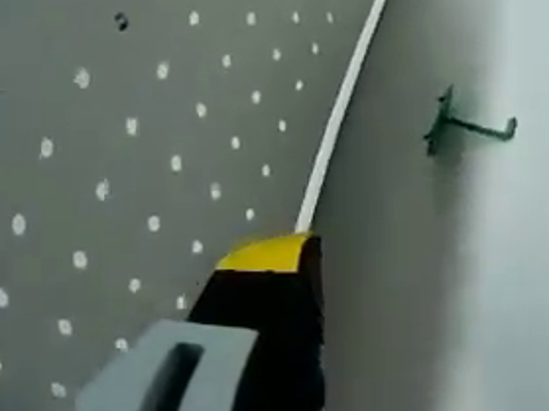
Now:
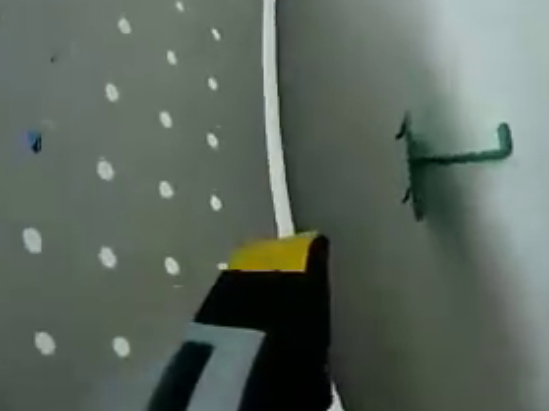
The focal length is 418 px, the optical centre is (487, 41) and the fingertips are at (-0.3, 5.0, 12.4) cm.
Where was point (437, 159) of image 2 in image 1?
[459, 122]
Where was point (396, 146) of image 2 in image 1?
[435, 104]
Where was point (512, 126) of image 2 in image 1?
[519, 122]
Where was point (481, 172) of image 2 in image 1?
[486, 142]
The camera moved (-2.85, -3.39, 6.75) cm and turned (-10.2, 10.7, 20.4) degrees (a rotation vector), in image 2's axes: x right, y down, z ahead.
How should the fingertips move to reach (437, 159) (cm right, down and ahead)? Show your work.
Match in image 1: (459, 122)
Lens distortion: small
Without the rotation = (459, 122) rotated by (10.2, -10.7, -20.4) degrees = (399, 68)
Disparity in y = 68 − 159 = -91 px
Pixels from centre = 68 − 41 = 27 px
Depth = (focal length × move down − pixels from centre × move ahead) ÷ disparity = (418 × (-3.39) − 27 × 6.75) ÷ (-91) = (-1417.02 − 182.25) ÷ (-91) = -1599.27 ÷ (-91) = 17.6 cm
Right of the camera ≈ -2.2 cm
Down from the camera ≈ 5.1 cm
Offset = (right, down, depth) − fingertips = (-2.2, 5.1, 17.6) − (-0.3, 5.0, 12.4) = (-1.9, 0.1, 5.2) cm
Between the fingers? no
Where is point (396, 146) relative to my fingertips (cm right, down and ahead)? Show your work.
Match in image 1: (435, 104)
Lens distortion: small
Without the rotation = (435, 104) rotated by (10.2, -10.7, -20.4) degrees = (369, 60)
Disparity in y = 60 − 146 = -86 px
Pixels from centre = 60 − 41 = 19 px
Depth = (focal length × move down − pixels from centre × move ahead) ÷ disparity = (418 × (-3.39) − 19 × 6.75) ÷ (-86) = (-1417.02 − 128.25) ÷ (-86) = -1545.27 ÷ (-86) = 18.0 cm
Right of the camera ≈ -4.1 cm
Down from the camera ≈ 4.7 cm
Offset = (right, down, depth) − fingertips = (-4.1, 4.7, 18.0) − (-0.3, 5.0, 12.4) = (-3.8, -0.3, 5.6) cm
Between the fingers? no
